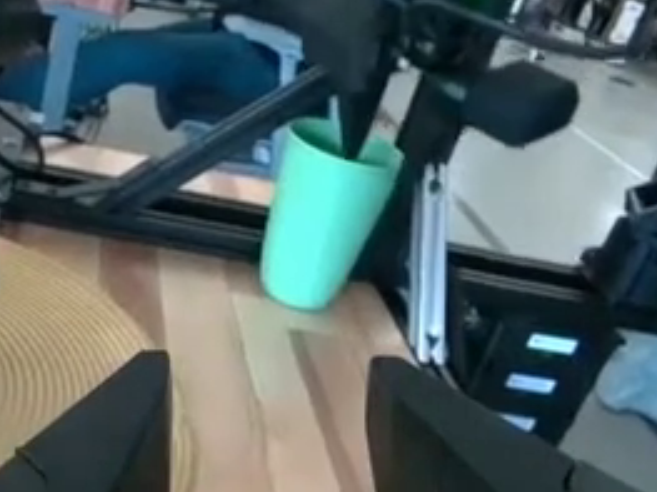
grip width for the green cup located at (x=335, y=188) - 2.8 in
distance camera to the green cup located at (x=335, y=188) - 21.8 in
